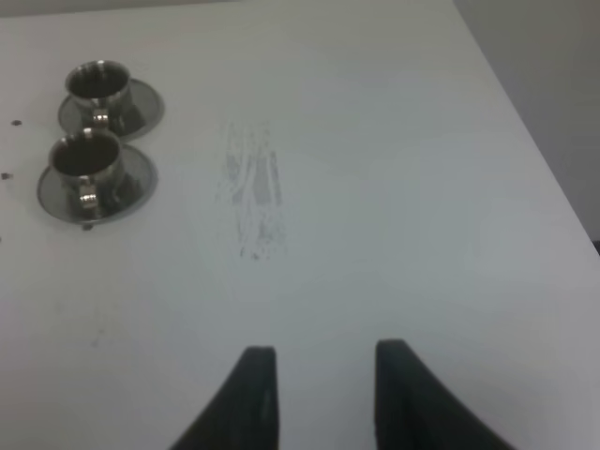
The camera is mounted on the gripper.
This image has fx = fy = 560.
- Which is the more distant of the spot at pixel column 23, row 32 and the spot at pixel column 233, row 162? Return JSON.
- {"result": "spot at pixel column 23, row 32"}
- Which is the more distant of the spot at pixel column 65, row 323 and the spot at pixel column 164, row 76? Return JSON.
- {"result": "spot at pixel column 164, row 76"}
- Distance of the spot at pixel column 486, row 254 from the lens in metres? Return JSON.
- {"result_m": 0.451}
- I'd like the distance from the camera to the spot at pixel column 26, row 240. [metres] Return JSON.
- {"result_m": 0.450}
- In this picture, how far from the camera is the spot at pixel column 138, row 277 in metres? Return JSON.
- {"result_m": 0.430}
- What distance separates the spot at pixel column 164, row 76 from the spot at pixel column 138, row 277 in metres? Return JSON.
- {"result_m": 0.256}
